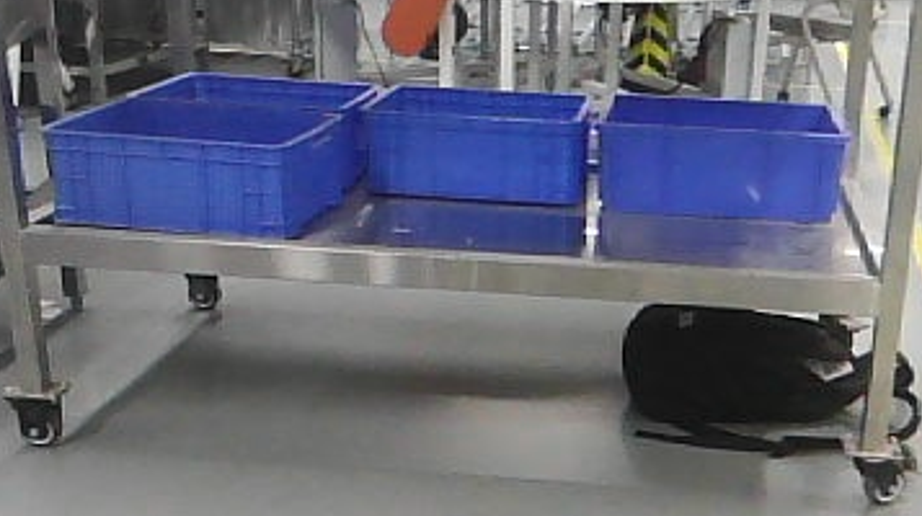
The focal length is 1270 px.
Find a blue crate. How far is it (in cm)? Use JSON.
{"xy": [680, 158], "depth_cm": 228.3}
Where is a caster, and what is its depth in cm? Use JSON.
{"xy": [202, 300], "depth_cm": 280.1}
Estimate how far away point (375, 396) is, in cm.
241.4
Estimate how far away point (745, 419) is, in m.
2.30
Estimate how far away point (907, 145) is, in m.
1.85
